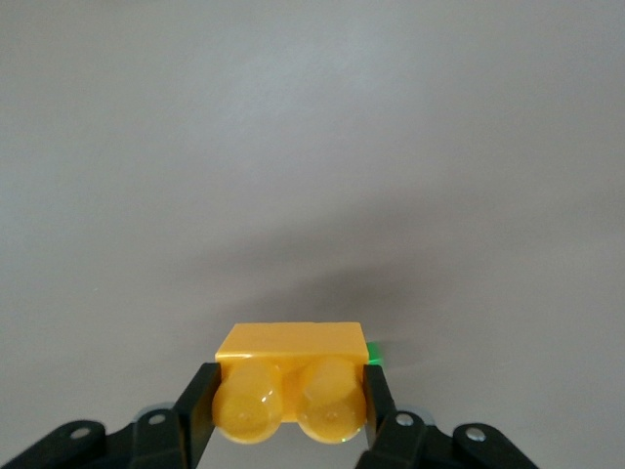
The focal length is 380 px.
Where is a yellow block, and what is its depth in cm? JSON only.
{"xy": [287, 371], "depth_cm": 15.5}
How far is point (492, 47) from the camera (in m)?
0.353
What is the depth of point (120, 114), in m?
0.362
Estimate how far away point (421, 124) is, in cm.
36.8
